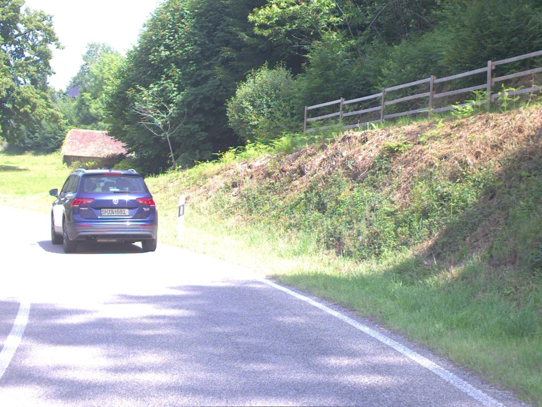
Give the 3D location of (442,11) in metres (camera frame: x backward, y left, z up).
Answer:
(-40.01, -5.91, 6.57)

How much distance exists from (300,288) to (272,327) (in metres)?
4.06

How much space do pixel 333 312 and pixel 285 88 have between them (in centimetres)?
3066

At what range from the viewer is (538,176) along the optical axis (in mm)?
17672

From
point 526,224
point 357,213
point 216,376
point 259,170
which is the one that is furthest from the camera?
point 259,170

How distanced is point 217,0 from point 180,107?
210 inches

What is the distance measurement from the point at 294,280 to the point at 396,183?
26.2 ft

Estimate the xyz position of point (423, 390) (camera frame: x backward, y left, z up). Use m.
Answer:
(-8.29, -1.09, -1.32)

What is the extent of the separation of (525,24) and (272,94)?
1435 cm

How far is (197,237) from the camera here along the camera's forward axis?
25.8 metres

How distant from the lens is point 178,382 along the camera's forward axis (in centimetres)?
858

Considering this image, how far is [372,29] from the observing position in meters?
49.1

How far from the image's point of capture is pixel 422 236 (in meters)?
20.8

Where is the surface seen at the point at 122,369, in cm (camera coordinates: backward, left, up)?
(-922, 118, -131)

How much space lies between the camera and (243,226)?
1226 inches

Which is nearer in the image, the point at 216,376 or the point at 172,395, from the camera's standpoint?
the point at 172,395

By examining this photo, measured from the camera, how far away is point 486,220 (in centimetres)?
1767

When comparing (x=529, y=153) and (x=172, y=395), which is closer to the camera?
(x=172, y=395)

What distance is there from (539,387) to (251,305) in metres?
6.12

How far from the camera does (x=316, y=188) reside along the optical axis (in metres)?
28.3

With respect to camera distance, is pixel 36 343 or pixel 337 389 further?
pixel 36 343

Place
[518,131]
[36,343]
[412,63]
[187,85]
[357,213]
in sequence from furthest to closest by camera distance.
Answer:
[187,85], [412,63], [357,213], [518,131], [36,343]

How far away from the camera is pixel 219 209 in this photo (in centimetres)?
3369
